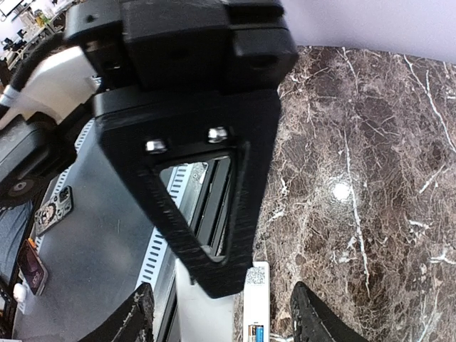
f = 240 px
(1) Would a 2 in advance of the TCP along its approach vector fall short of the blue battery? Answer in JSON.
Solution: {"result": true}
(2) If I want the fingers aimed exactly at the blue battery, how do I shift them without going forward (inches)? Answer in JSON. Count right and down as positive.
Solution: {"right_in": 2.1, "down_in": 9.0}
